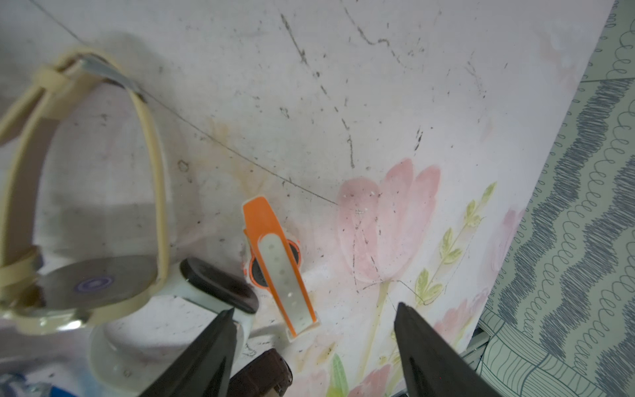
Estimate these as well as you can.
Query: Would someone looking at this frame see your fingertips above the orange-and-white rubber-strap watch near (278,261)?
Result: No
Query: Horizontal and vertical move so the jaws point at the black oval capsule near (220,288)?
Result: Left 0.043 m, up 0.007 m
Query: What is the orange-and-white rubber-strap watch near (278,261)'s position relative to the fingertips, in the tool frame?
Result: Left 0.015 m, up 0.024 m, forward 0.008 m
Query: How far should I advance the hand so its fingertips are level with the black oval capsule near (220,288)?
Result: About 0.010 m
